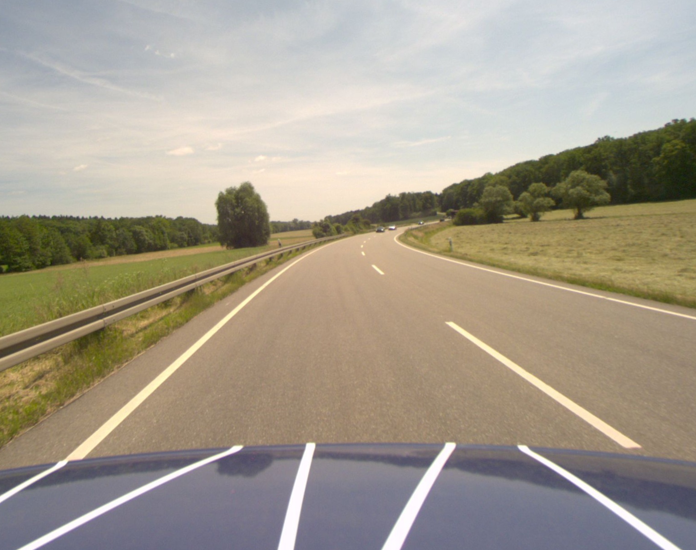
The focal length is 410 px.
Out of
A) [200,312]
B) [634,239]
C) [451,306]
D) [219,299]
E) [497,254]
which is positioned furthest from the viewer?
[634,239]

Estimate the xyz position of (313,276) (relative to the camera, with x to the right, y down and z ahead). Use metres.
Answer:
(-1.39, 0.02, 15.79)

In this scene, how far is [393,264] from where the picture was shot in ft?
65.7

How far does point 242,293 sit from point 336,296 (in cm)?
274

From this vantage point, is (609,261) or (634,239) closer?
(609,261)

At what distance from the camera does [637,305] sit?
9153 millimetres

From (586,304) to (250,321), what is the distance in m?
7.03

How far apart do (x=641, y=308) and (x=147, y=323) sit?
10.5 metres

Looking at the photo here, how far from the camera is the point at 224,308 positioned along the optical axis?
925 centimetres

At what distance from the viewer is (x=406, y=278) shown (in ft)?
47.3

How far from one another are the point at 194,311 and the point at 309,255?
20.0 meters

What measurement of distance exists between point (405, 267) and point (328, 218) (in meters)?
61.2

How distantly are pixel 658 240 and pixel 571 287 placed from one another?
29.7 meters

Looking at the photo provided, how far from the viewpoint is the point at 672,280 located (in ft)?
55.7

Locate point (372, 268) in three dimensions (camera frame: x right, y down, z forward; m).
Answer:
(0.95, -0.32, 18.43)

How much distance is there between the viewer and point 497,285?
12397 millimetres

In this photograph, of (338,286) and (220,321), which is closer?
(220,321)

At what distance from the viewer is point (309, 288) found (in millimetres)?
12291

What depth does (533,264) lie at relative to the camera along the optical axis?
2439 centimetres

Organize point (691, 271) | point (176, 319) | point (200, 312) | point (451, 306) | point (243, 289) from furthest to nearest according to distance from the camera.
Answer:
point (691, 271), point (243, 289), point (451, 306), point (200, 312), point (176, 319)

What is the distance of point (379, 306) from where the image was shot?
30.7ft

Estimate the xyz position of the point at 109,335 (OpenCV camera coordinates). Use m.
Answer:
(-3.24, 0.82, 5.38)
